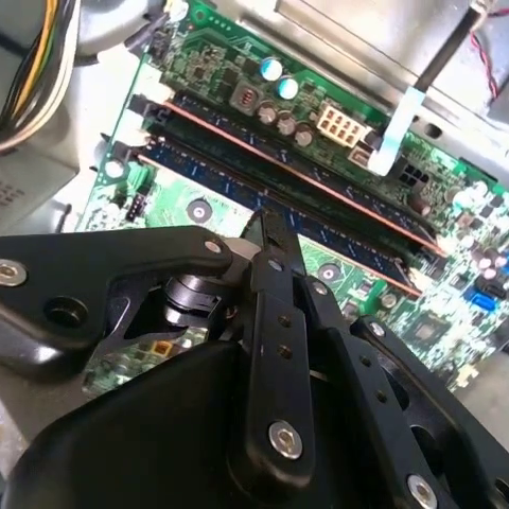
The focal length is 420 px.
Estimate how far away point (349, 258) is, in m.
0.18
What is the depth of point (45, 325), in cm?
6.3
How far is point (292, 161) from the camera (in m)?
0.17
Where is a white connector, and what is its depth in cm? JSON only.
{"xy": [343, 129], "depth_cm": 18.1}
